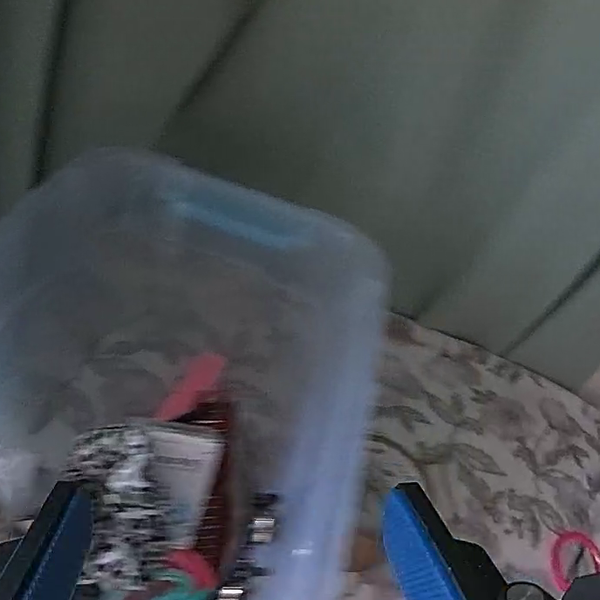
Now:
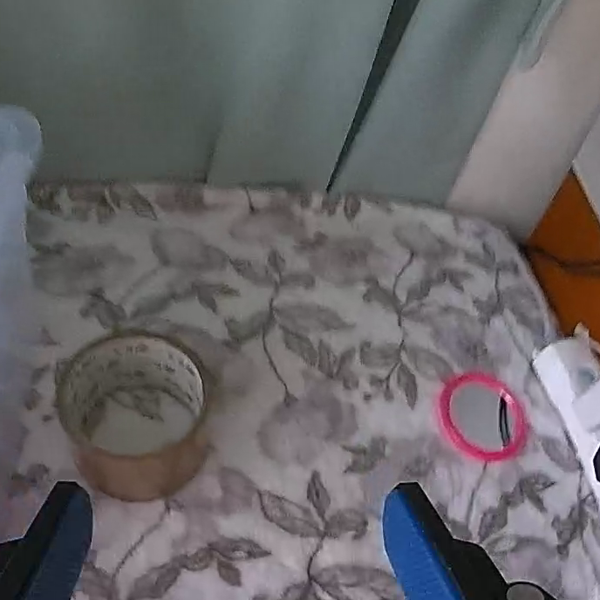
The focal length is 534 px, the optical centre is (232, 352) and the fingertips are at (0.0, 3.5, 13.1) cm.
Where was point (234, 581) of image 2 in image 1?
out of view
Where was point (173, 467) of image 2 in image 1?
[369, 549]
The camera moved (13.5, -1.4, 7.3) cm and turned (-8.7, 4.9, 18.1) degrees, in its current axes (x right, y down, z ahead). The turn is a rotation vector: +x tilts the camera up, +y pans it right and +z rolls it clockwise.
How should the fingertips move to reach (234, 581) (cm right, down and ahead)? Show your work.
Same point in image 1: out of view, so can't triangulate
Estimated depth ~ 27.6 cm
Right of the camera ~ 0.1 cm
Down from the camera ~ 12.6 cm
Offset = (right, down, depth) - fingertips = (0.1, 12.6, 27.6) - (0.0, 3.5, 13.1) = (0.1, 9.1, 14.5) cm
Between the fingers? no
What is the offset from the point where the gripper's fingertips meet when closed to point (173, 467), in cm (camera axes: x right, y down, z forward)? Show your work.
Same point in image 1: (369, 549)
Lens distortion: too large to triangulate
Estimated depth ~ 28.1 cm
Right of the camera ~ -3.2 cm
Down from the camera ~ 6.2 cm
Offset = (right, down, depth) - fingertips = (-3.2, 6.2, 28.1) - (0.0, 3.5, 13.1) = (-3.2, 2.7, 15.0) cm
Between the fingers? no
